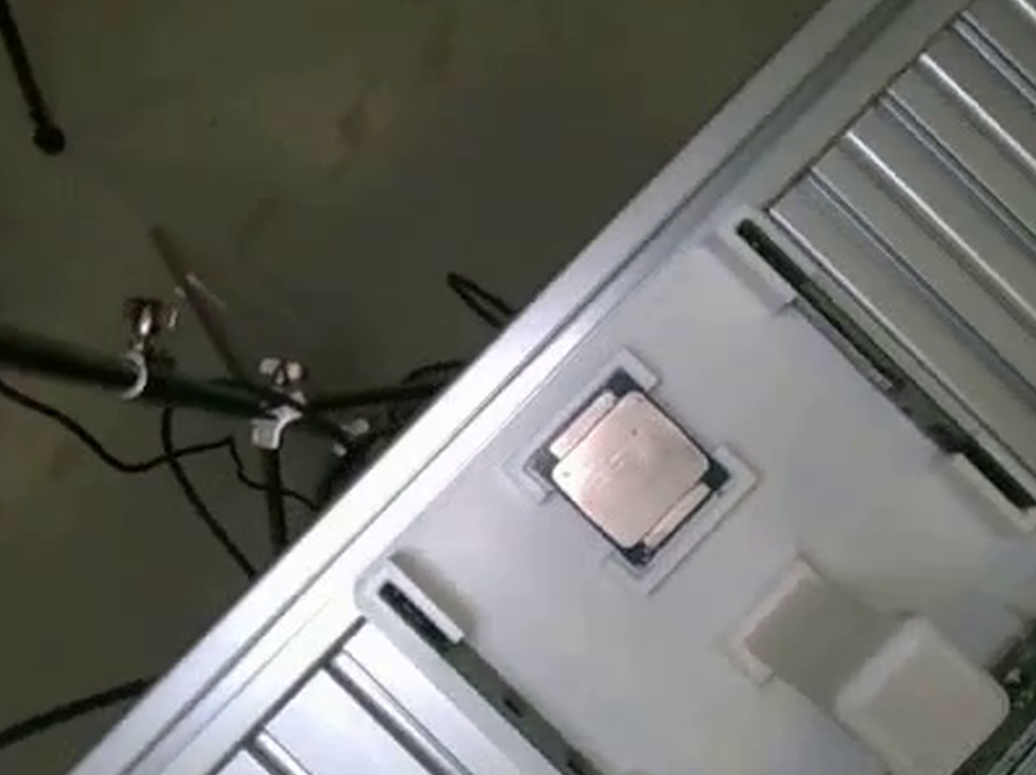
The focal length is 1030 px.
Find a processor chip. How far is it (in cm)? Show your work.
Location: (632, 473)
Opposite edges: (574, 415), (683, 521)
Size in the image = √((683 - 574)² + (521 - 415)²) = 152 px
Real size ≈ 5.1 cm
Distance from the camera = focal length × real size / size in the image = 1030 × 5.1 / 152 = 34.6 cm
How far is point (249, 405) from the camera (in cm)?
76.1
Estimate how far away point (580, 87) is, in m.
1.246
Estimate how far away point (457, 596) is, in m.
0.355
